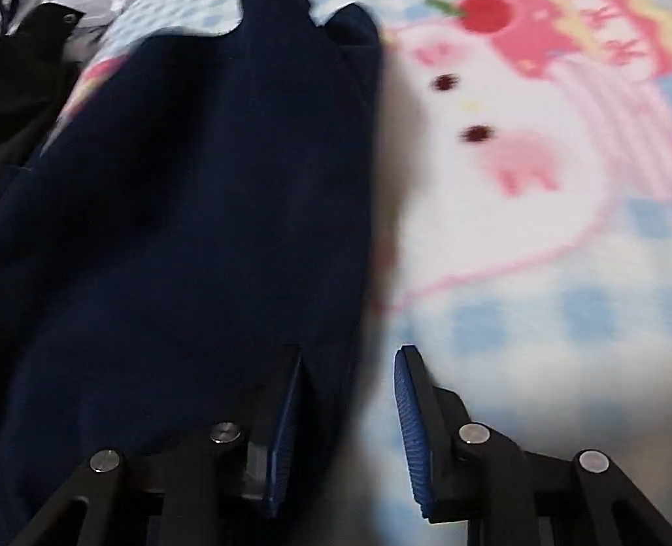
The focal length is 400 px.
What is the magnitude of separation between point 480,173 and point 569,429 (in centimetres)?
8.4

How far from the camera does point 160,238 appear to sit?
5.46 inches

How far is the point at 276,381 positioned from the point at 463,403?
45 millimetres

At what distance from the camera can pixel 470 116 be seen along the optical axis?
0.137 meters

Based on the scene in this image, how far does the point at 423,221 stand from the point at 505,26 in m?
0.117

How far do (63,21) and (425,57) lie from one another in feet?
1.268

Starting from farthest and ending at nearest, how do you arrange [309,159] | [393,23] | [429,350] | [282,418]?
[393,23]
[309,159]
[429,350]
[282,418]

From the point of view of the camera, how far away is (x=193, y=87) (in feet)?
0.450

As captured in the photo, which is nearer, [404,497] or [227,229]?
[404,497]

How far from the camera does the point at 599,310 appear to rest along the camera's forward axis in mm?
88

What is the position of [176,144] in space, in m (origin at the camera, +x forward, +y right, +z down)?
(0.139, -0.061, -0.048)

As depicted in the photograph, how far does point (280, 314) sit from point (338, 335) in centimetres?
1.9

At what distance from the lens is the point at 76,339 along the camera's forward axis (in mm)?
131

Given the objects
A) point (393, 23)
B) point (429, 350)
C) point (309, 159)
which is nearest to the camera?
point (429, 350)

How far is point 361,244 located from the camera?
4.67 inches

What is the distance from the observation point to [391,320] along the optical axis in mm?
114

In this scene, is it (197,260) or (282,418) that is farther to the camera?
(197,260)

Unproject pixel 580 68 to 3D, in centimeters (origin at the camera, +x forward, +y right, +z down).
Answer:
(12.9, 10.2, -8.4)

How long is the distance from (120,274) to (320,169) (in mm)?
85

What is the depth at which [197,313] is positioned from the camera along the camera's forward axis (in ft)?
0.414

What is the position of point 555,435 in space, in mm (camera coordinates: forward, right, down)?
(82, 53, 40)

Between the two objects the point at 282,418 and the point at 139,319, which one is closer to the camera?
the point at 282,418

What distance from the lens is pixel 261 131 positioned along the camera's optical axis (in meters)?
0.132
